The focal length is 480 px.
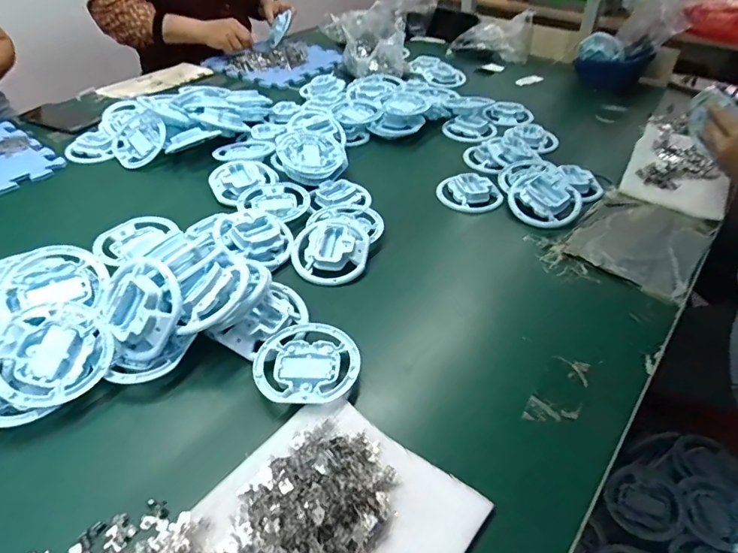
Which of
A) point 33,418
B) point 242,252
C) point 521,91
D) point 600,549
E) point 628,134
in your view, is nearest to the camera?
point 33,418

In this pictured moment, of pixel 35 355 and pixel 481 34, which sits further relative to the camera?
pixel 481 34

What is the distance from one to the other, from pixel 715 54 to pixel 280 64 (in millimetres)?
1099

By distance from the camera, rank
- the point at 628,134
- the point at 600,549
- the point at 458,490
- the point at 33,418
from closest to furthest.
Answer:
the point at 458,490 < the point at 33,418 < the point at 600,549 < the point at 628,134

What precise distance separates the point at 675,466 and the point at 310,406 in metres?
0.661

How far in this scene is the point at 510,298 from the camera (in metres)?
0.604

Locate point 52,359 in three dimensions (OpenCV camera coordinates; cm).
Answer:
(-31.3, 8.2, 48.0)

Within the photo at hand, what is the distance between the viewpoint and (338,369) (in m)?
0.502

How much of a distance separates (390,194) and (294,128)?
245mm

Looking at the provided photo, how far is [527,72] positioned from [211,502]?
1126 mm

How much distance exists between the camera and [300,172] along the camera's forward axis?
0.779 meters

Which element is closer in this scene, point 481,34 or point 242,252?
point 242,252

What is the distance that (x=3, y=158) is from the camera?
86.3 centimetres

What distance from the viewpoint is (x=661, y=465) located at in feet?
2.575

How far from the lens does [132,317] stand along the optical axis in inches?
19.29

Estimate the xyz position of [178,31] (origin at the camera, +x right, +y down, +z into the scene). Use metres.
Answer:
(-0.480, -0.619, 1.221)

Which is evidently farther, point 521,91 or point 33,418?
point 521,91

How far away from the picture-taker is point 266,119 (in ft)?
3.287

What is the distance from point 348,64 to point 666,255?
2.788ft

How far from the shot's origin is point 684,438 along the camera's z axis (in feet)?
2.689

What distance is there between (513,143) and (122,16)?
0.999 meters

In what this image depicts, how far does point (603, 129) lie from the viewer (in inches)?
40.27

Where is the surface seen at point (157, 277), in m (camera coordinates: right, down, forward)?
(-0.220, 0.001, 0.503)
